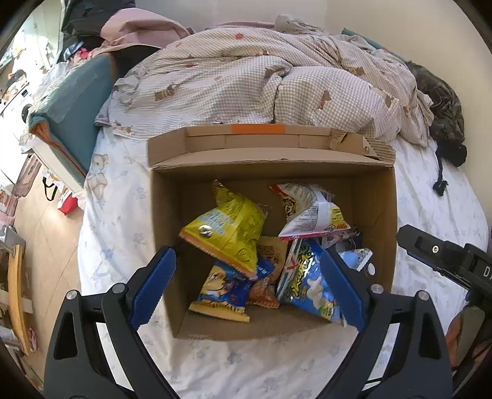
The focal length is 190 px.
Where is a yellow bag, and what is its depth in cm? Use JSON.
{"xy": [226, 232], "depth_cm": 18.9}
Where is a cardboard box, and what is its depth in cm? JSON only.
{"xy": [248, 161], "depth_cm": 16.8}
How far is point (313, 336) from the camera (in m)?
0.22
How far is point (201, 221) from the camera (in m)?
0.19
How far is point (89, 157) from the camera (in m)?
0.37
